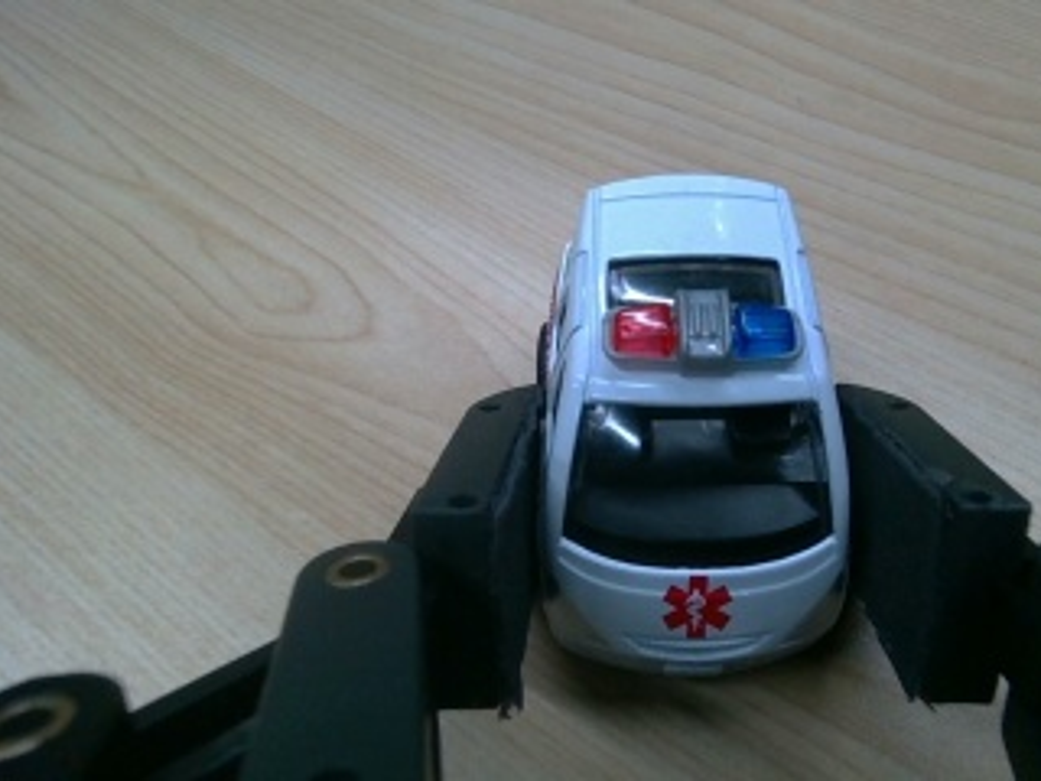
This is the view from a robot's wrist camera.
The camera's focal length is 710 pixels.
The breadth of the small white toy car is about 3.3 cm.
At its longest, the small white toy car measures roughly 6.0 cm.
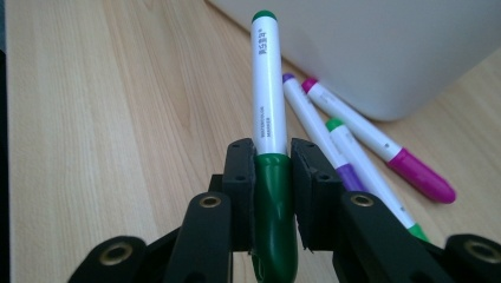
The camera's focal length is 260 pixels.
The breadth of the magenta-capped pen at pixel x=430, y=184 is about 1.4 cm.
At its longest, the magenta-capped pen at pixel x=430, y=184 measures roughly 13.5 cm.
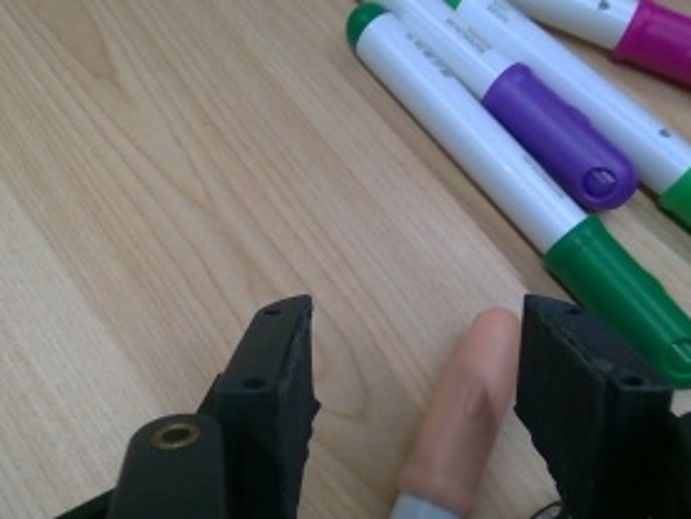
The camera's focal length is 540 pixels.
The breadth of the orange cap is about 1.6 cm.
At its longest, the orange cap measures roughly 4.8 cm.
